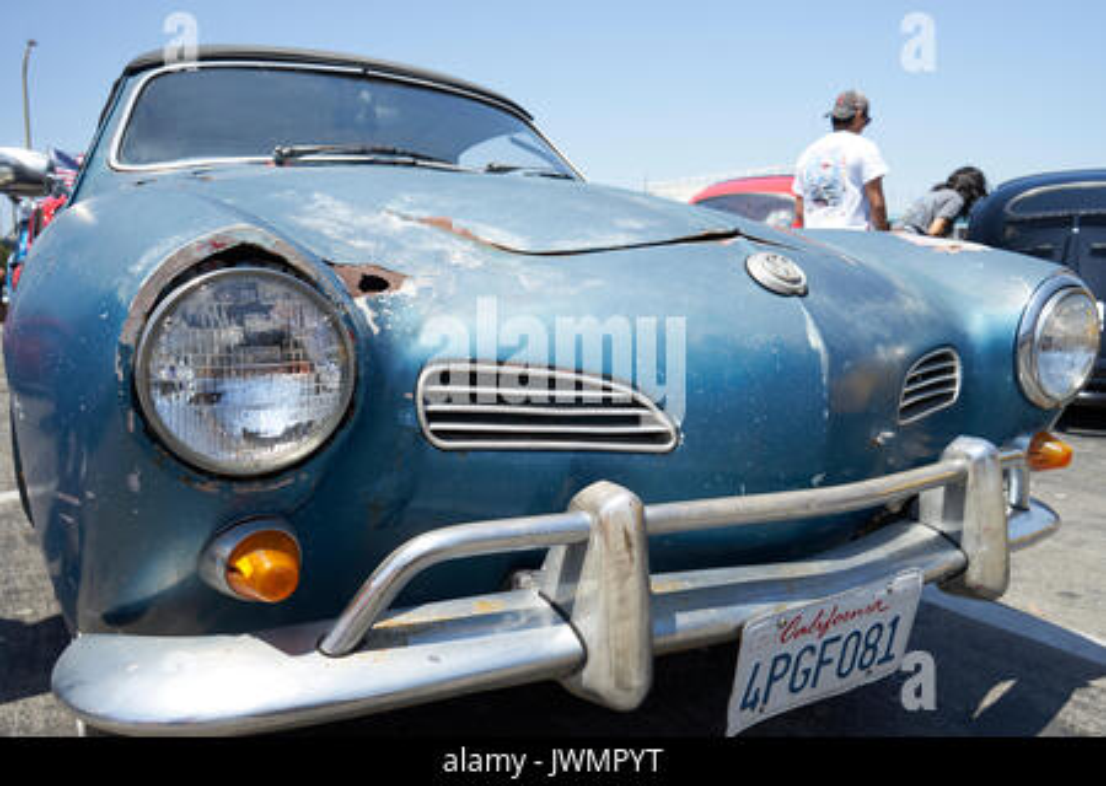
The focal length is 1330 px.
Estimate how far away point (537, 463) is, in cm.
166.5
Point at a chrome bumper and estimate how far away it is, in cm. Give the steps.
Location: (556, 607)
Edge pixels: (70, 703), (1050, 512)
Size in pixels = sqrt((1050 - 70)^2 + (703 - 512)^2) = 998 px
True size: about 118.4 cm
Depth = focal length * true size / size in pixels = 1330 * 118.4 / 998 = 157.8 cm
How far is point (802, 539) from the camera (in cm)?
188.0
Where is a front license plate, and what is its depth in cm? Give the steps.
Location: (822, 649)
Edge pixels: (731, 698), (920, 595)
Size in pixels = sqrt((920 - 731)^2 + (698 - 595)^2) = 215 px
True size: about 28.8 cm
Depth = focal length * true size / size in pixels = 1330 * 28.8 / 215 = 178.2 cm
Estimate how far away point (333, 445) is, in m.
1.556
